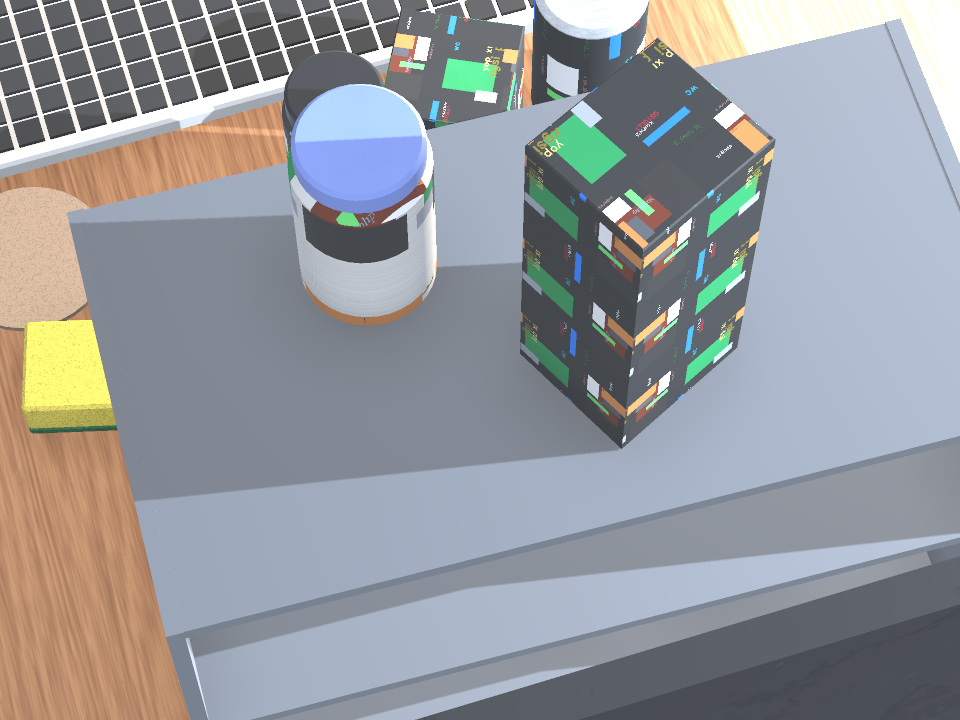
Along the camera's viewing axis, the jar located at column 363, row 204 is 1.17 m out.
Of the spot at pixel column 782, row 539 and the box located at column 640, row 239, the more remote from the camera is the spot at pixel column 782, row 539.
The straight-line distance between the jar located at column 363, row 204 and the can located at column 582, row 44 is 0.40 m.
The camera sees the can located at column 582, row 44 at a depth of 1.53 m.
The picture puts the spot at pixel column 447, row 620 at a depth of 1.35 m.
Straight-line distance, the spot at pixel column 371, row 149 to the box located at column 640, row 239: 0.15 m.
